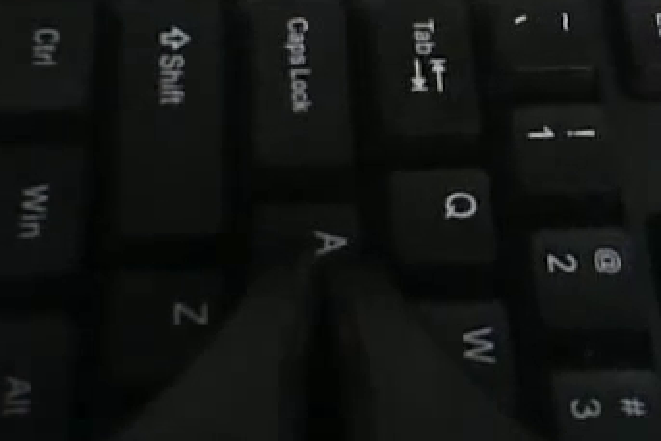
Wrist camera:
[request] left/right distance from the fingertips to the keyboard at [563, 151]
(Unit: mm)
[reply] 36 mm right
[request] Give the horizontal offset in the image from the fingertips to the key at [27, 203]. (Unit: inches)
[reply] 1.5 in left
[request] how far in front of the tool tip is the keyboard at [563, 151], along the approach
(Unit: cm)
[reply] 2.5 cm
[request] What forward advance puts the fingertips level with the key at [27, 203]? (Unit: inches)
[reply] 0.6 in
